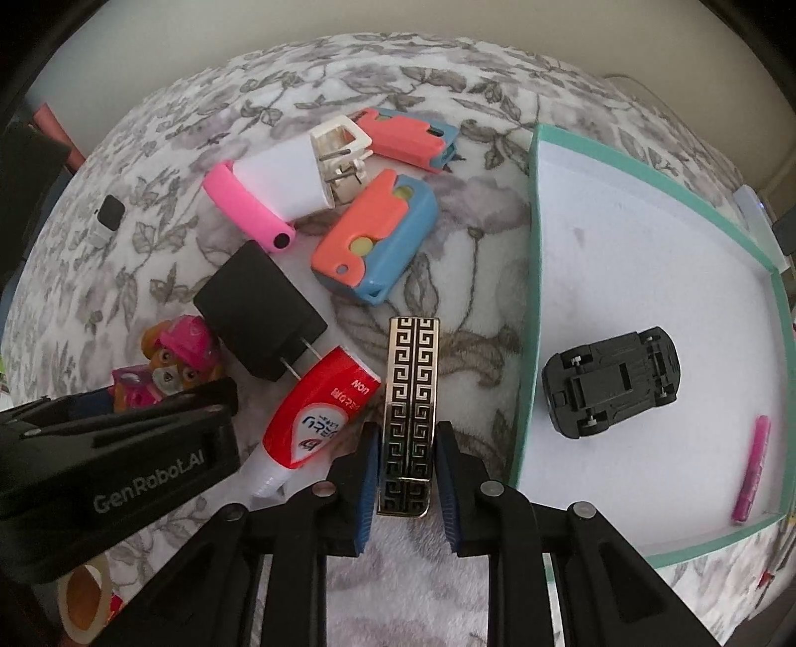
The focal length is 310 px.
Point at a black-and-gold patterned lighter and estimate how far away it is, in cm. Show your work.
Location: (410, 398)
Edges: (384, 415), (436, 418)
Span in pixels = sqrt((436 - 384)^2 + (418 - 415)^2) = 52 px
Actual span: about 2.0 cm
Depth = focal length * actual span / span in pixels = 310 * 2.0 / 52 = 11.9 cm
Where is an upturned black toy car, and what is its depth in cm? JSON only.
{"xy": [609, 380], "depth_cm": 9.7}
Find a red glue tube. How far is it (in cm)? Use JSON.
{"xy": [318, 407], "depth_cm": 10.7}
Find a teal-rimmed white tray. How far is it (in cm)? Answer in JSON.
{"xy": [535, 248], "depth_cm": 12.0}
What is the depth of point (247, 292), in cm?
11.5
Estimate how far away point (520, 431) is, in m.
0.10
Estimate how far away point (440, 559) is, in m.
0.11
